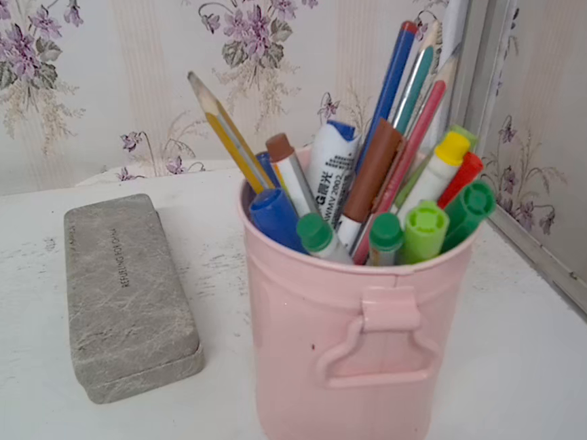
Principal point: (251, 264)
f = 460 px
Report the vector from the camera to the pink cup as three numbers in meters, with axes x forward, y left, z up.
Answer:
(0.166, -0.030, -0.022)
